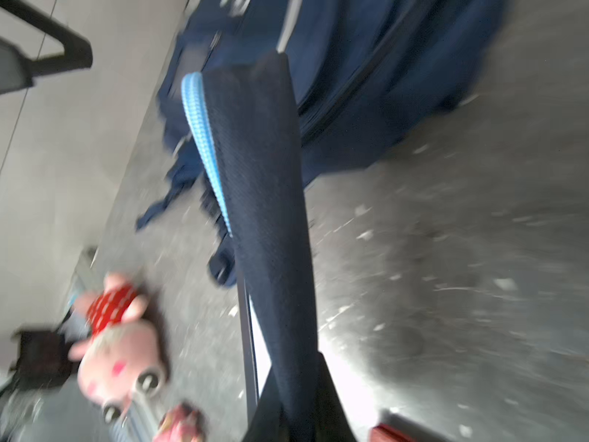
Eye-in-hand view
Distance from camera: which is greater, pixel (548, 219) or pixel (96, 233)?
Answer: pixel (96, 233)
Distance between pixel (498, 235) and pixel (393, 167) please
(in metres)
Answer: 0.101 metres
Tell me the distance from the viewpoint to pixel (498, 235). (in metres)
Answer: 0.186 metres
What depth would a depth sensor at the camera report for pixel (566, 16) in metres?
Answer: 0.184 metres
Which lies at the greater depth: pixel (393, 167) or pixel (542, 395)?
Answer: pixel (393, 167)
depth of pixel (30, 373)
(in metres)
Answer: 0.383 metres
